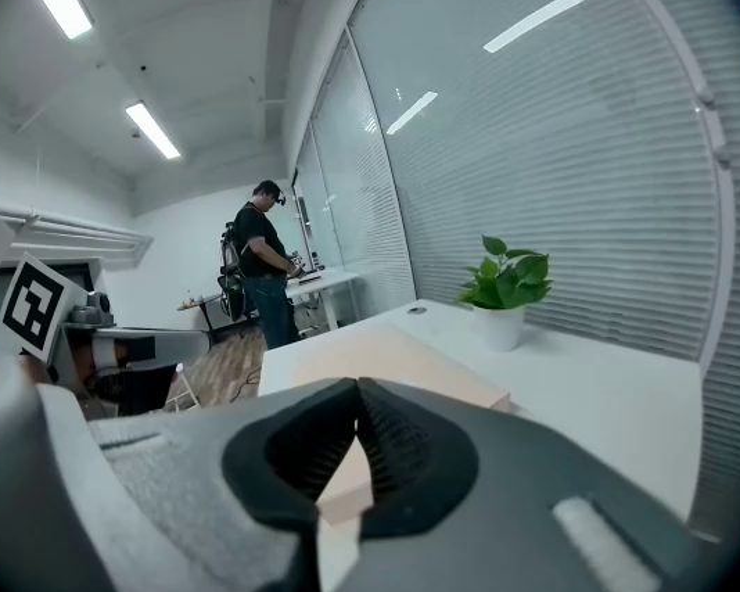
Of the two, the spot at (191, 262) and the spot at (433, 135), the farther is the spot at (191, 262).
Of the spot at (439, 88) and the spot at (481, 334), the more distant from the viewpoint is the spot at (439, 88).
Seen from the camera, the spot at (444, 343) lies at a depth of 0.478 metres.
The distance between the camera and the spot at (449, 298) comes out to 0.879 metres.
From where the picture was taken, the spot at (240, 218) is about 1.383 metres away.
From the spot at (240, 218) to the spot at (444, 343) it is 1.648 metres.
